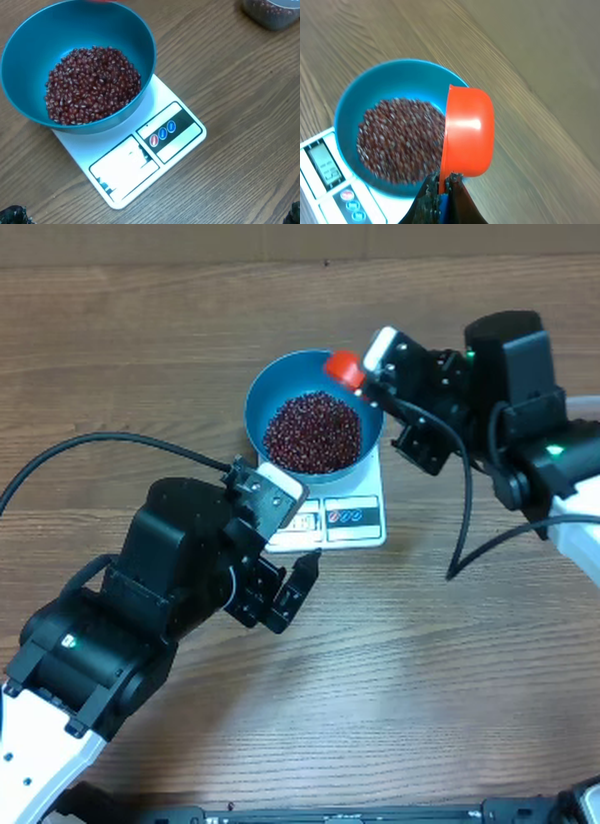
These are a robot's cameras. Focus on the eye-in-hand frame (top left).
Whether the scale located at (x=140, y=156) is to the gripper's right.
no
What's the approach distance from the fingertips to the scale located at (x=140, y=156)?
approximately 0.207 metres
